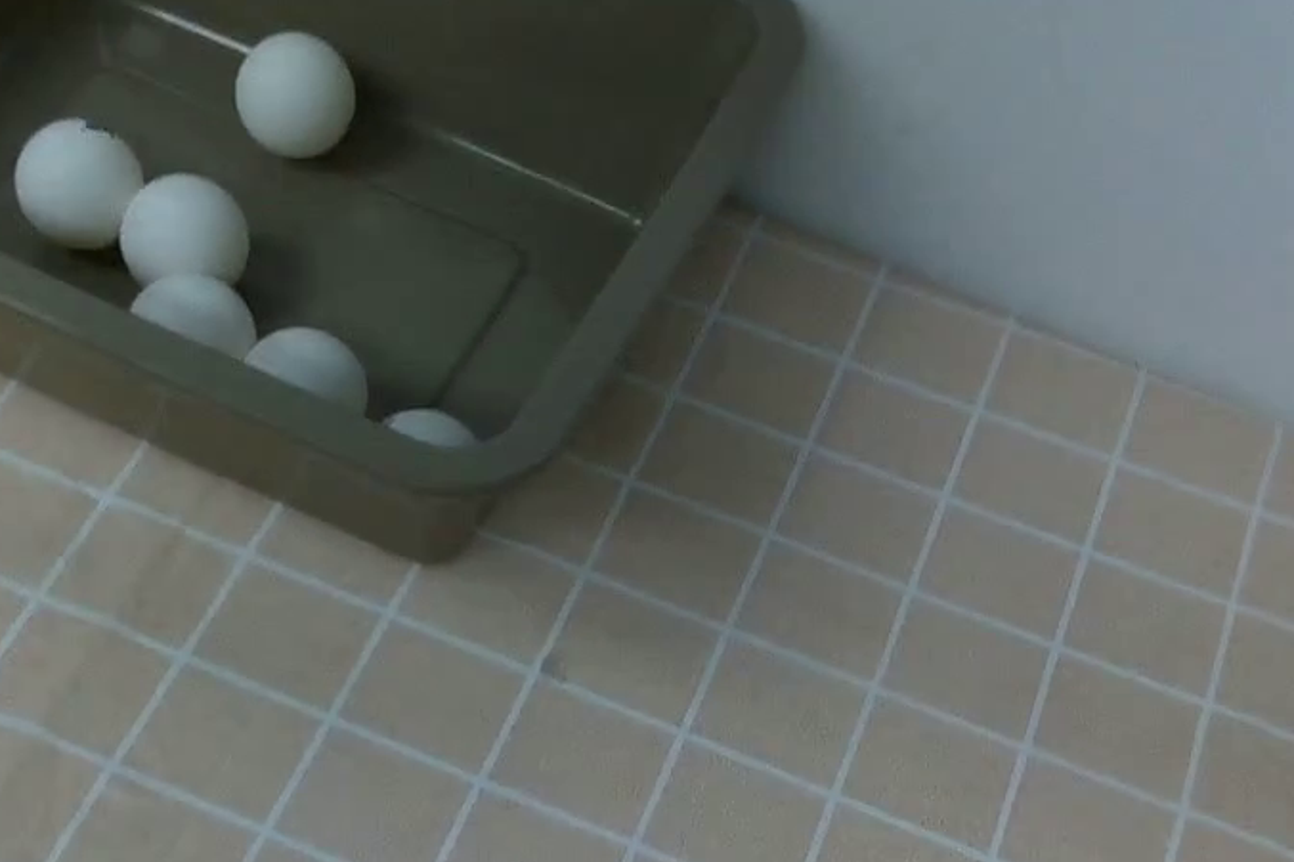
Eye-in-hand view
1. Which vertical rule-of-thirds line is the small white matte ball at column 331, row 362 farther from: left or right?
right
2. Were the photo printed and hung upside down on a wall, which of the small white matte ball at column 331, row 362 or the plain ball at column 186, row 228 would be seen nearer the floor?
the plain ball
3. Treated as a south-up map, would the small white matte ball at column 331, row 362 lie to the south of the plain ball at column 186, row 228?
no
